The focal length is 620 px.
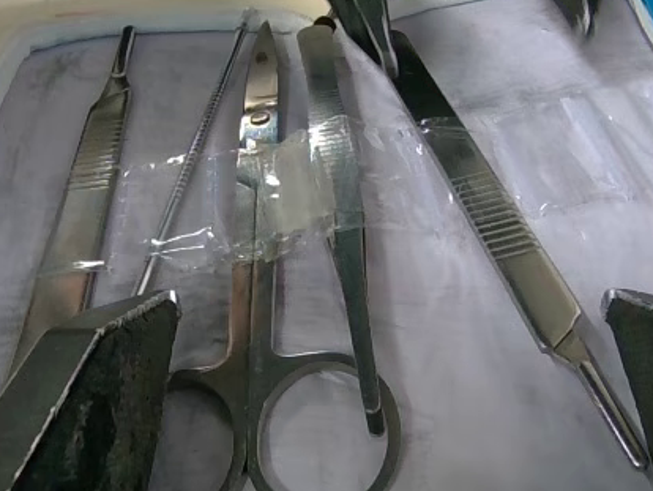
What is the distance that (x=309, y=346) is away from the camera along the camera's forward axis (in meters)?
0.104

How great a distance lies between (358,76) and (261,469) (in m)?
0.097

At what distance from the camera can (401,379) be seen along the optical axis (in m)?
0.099

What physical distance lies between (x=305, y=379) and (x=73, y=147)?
0.267ft

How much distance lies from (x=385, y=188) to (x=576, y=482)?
64mm

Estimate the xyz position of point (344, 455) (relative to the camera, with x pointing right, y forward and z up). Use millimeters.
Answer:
(3, 93, -32)

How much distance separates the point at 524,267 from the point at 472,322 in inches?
0.56

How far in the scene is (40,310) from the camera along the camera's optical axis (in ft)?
0.359

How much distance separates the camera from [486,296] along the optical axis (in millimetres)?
108

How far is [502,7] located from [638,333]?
0.107m

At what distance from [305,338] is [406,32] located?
9.4 cm

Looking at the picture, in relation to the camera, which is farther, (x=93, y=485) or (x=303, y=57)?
(x=303, y=57)

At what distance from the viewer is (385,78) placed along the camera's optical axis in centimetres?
15.0

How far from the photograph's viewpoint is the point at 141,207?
128 mm

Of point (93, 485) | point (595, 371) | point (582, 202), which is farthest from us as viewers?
point (582, 202)

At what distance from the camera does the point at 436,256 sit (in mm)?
113

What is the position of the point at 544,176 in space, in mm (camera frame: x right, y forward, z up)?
(44, 125, 14)

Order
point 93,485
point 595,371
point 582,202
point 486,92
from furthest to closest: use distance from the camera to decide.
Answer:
point 486,92 → point 582,202 → point 595,371 → point 93,485

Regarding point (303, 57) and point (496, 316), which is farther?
point (303, 57)

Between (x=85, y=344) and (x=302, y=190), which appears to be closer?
(x=85, y=344)

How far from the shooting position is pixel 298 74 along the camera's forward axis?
155 mm

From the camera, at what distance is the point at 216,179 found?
131mm

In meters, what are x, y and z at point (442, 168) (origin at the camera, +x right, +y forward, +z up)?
(0.024, 0.127, 0.016)
